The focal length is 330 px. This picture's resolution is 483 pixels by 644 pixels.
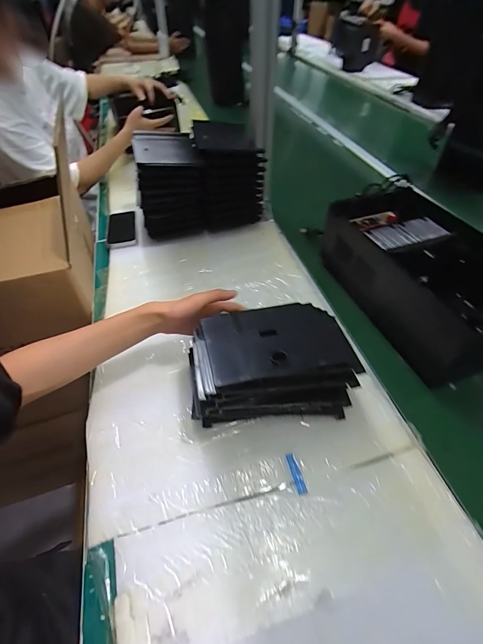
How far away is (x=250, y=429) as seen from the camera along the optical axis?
454mm

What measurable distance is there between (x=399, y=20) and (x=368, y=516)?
2.697m

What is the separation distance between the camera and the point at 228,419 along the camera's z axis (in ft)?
1.478

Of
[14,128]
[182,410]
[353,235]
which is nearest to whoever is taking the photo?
[182,410]

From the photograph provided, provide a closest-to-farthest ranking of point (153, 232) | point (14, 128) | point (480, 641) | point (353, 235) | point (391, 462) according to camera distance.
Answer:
point (480, 641)
point (391, 462)
point (353, 235)
point (153, 232)
point (14, 128)

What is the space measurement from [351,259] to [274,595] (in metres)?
0.483

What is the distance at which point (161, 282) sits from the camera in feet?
2.233

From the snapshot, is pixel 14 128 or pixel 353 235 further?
pixel 14 128

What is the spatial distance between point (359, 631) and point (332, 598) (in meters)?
0.033

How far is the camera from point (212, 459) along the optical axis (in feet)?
1.420

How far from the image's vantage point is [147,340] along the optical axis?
56.8 centimetres

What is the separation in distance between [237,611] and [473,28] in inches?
69.40

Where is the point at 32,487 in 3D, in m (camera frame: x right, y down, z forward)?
(-0.667, 0.529, 1.038)

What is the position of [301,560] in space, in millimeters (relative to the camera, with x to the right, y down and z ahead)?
(65, 259, 353)

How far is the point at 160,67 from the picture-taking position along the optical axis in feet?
6.768

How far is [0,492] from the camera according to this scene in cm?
100.6

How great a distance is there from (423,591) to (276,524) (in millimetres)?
157

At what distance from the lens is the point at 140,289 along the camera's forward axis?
2.193ft

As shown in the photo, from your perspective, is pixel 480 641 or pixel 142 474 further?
pixel 142 474

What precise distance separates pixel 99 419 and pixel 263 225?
560 mm

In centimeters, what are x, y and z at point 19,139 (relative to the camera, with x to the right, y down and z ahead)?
(-59.0, -48.7, 86.5)

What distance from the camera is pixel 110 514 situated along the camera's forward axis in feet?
1.302

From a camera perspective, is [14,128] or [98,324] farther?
[14,128]
